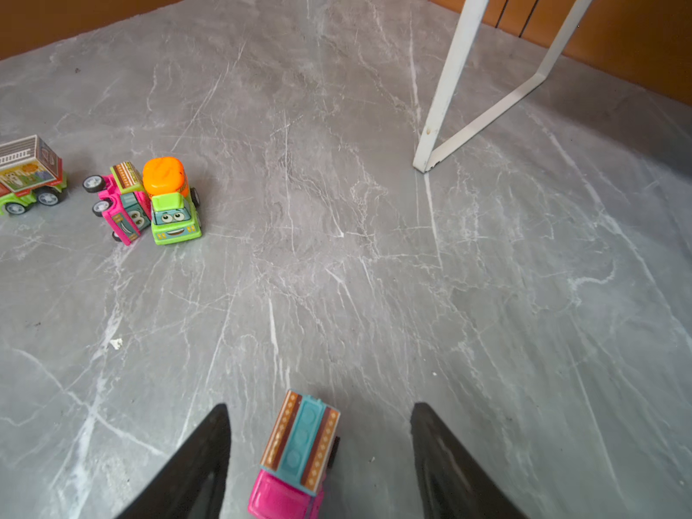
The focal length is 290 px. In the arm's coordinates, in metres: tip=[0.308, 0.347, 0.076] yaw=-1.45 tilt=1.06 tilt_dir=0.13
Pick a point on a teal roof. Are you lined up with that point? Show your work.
Teal roof: at (301, 445)
Where the gripper would land, going straight down: (318, 426)
Offset right in the image ~ -0.007 m
Offset up in the image ~ -0.006 m
Image right, in the arm's axes = (cos(yaw), sin(yaw)) = (cos(-1.45), sin(-1.45)) = (0.121, -0.993)
Image up, in the arm's axes = (-sin(yaw), cos(yaw)) = (0.993, 0.121)
Move = offset right * image right + offset up * image up = -0.007 * (0.121, -0.993) + (-0.006) * (0.993, 0.121) = (-0.007, 0.006) m
Goal = tip + move = (0.308, 0.347) + (-0.007, 0.006) = (0.301, 0.353) m
Distance to move = sqrt((-0.007)**2 + 0.006**2) = 0.009 m
Lined up (within 0.02 m)? 0.009 < 0.02, so yes
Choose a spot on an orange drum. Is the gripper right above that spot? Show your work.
Orange drum: at (165, 177)
Where the gripper would land, going straight down: (318, 426)
Offset right in the image ~ -0.098 m
Offset up in the image ~ 0.133 m
Image right, in the arm's axes = (cos(yaw), sin(yaw)) = (cos(-1.45), sin(-1.45)) = (0.121, -0.993)
Image up, in the arm's axes = (-sin(yaw), cos(yaw)) = (0.993, 0.121)
Move = offset right * image right + offset up * image up = -0.098 * (0.121, -0.993) + 0.133 * (0.993, 0.121) = (0.120, 0.113) m
Goal = tip + move = (0.308, 0.347) + (0.120, 0.113) = (0.428, 0.460) m
Distance to move = sqrt(0.120**2 + 0.113**2) = 0.165 m
Lined up (within 0.02 m)? 0.165 >= 0.02, so no
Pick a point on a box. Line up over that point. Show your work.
Box: at (22, 175)
Where the gripper would land, going straight down: (318, 426)
Offset right in the image ~ -0.207 m
Offset up in the image ~ 0.146 m
Image right, in the arm's axes = (cos(yaw), sin(yaw)) = (cos(-1.45), sin(-1.45)) = (0.121, -0.993)
Image up, in the arm's axes = (-sin(yaw), cos(yaw)) = (0.993, 0.121)
Move = offset right * image right + offset up * image up = -0.207 * (0.121, -0.993) + 0.146 * (0.993, 0.121) = (0.120, 0.223) m
Goal = tip + move = (0.308, 0.347) + (0.120, 0.223) = (0.428, 0.570) m
Distance to move = sqrt(0.120**2 + 0.223**2) = 0.253 m
Lined up to begin with (within 0.02 m)? 0.253 >= 0.02, so no
